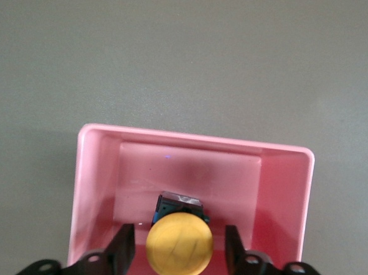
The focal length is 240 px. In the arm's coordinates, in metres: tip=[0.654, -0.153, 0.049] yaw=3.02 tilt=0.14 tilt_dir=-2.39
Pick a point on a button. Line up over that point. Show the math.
Button: pixel (179, 246)
Going straight down, the gripper lands at: (181, 237)
Gap right in the picture: about -0.002 m
Gap up in the picture: about 0.006 m (measured parallel to the ground, though from here the point appears below the landing spot)
Picture right, in the arm's axes = (cos(yaw), sin(yaw)) = (cos(3.02), sin(3.02)) = (-0.993, 0.121)
Picture up, in the arm's axes = (-sin(yaw), cos(yaw)) = (-0.121, -0.993)
Move = gap right * picture right + gap up * picture up = -0.002 * (-0.993, 0.121) + 0.006 * (-0.121, -0.993) = (0.001, -0.006) m
New position = tip + move = (0.654, -0.153) + (0.001, -0.006) = (0.655, -0.159) m
Length of the move = sqrt(0.001^2 + (-0.006)^2) = 0.006 m
Lined up already (within 0.02 m)? 0.006 < 0.02, so yes
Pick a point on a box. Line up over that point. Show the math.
Box: pixel (97, 186)
Going straight down, the gripper lands at: (181, 237)
Gap right in the picture: about -0.056 m
Gap up in the picture: about 0.036 m
Picture right, in the arm's axes = (cos(yaw), sin(yaw)) = (cos(3.02), sin(3.02)) = (-0.993, 0.121)
Picture up, in the arm's axes = (-sin(yaw), cos(yaw)) = (-0.121, -0.993)
Move = gap right * picture right + gap up * picture up = -0.056 * (-0.993, 0.121) + 0.036 * (-0.121, -0.993) = (0.051, -0.043) m
New position = tip + move = (0.654, -0.153) + (0.051, -0.043) = (0.705, -0.196) m
Length of the move = sqrt(0.051^2 + (-0.043)^2) = 0.067 m
Lined up already (within 0.02 m)? 0.067 >= 0.02, so no
